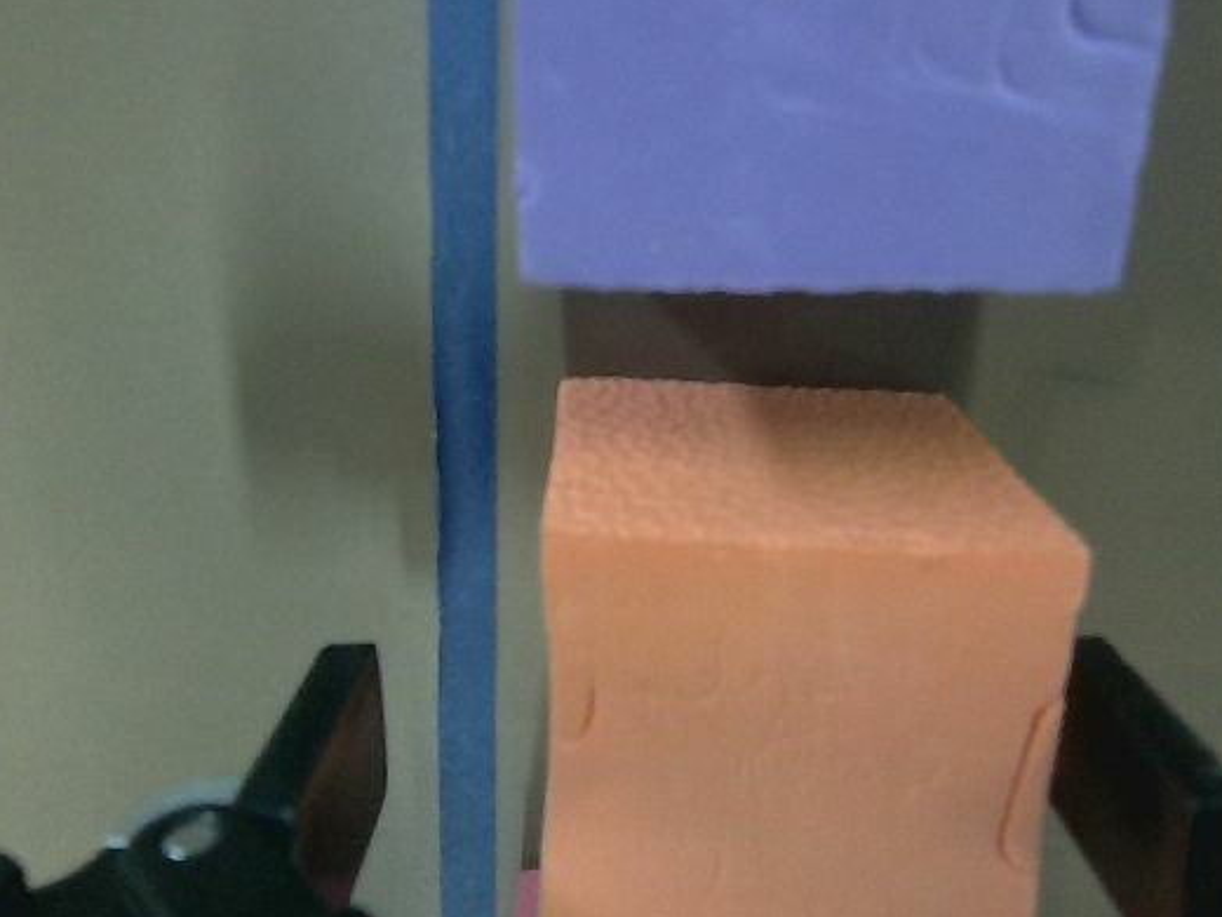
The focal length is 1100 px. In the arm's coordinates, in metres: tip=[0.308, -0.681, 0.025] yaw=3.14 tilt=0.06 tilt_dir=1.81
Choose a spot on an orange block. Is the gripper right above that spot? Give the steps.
Orange block: at (814, 598)
Going straight down, the gripper lands at: (712, 663)
Offset right in the picture ≈ 0.008 m
Offset up in the picture ≈ 0.027 m
Picture right, in the arm's axes = (cos(yaw), sin(yaw)) = (cos(3.14), sin(3.14)) = (-1.000, 0.002)
Picture up, in the arm's axes = (-sin(yaw), cos(yaw)) = (-0.002, -1.000)
Move = offset right × picture right + offset up × picture up = 0.008 × (-1.000, 0.002) + 0.027 × (-0.002, -1.000) = (-0.008, -0.027) m
Goal = tip + move = (0.308, -0.681) + (-0.008, -0.027) = (0.300, -0.708) m
Distance to move = √((-0.008)² + (-0.027)²) = 0.028 m
Lined up (within 0.02 m)? 0.028 ≥ 0.02, so no
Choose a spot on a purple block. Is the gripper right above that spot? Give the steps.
Purple block: at (826, 59)
Going straight down, the gripper lands at: (712, 663)
Offset right in the picture ≈ 0.008 m
Offset up in the picture ≈ 0.083 m
Picture right, in the arm's axes = (cos(yaw), sin(yaw)) = (cos(3.14), sin(3.14)) = (-1.000, 0.002)
Picture up, in the arm's axes = (-sin(yaw), cos(yaw)) = (-0.002, -1.000)
Move = offset right × picture right + offset up × picture up = 0.008 × (-1.000, 0.002) + 0.083 × (-0.002, -1.000) = (-0.008, -0.083) m
Goal = tip + move = (0.308, -0.681) + (-0.008, -0.083) = (0.300, -0.764) m
Distance to move = √((-0.008)² + (-0.083)²) = 0.083 m
Lined up (within 0.02 m)? 0.083 ≥ 0.02, so no
